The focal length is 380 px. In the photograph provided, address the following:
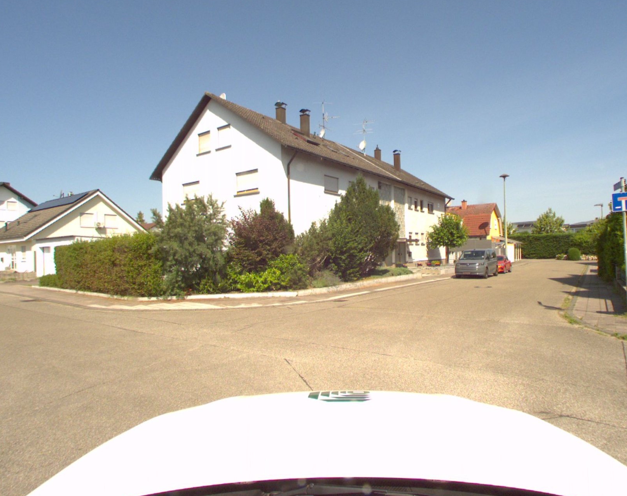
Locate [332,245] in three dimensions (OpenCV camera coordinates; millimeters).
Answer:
(853, -116, 16125)

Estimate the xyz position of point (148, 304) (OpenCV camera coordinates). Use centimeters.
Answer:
(-526, 180, 1246)

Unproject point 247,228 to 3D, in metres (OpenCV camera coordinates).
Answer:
(-2.50, -0.73, 14.60)

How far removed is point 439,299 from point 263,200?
8.32m

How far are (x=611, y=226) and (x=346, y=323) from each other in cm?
1408

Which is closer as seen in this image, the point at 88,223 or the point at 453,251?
the point at 88,223

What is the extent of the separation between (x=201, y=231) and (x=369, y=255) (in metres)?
9.45

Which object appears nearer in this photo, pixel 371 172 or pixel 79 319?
pixel 79 319

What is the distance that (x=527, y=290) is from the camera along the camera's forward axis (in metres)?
15.1

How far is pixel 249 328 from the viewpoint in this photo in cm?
826

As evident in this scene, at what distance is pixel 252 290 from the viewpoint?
47.4 feet

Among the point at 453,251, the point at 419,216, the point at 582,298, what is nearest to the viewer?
the point at 582,298

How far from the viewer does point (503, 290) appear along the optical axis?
14.9 m

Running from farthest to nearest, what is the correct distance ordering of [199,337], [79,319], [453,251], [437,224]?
[453,251] → [437,224] → [79,319] → [199,337]

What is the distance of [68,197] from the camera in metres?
39.4

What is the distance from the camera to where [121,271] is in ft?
44.8

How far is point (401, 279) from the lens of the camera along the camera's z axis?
69.7 ft

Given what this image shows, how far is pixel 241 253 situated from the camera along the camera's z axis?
14726 mm

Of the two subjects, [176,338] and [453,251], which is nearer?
[176,338]

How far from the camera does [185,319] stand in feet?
31.9

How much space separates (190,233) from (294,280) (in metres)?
4.17

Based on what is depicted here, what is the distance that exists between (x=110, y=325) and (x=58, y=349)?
7.87 feet

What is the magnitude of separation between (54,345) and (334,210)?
14342mm
